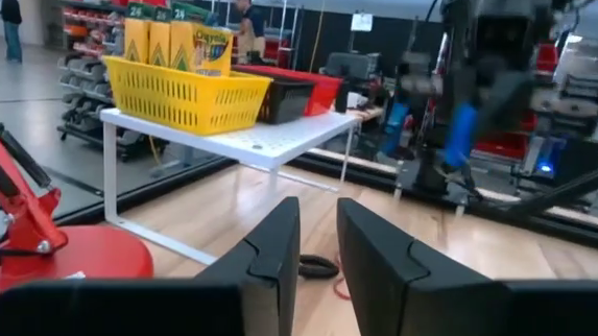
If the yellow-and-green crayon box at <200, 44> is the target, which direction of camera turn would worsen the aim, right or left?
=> Right
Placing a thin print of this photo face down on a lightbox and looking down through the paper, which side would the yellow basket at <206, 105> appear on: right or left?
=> Right
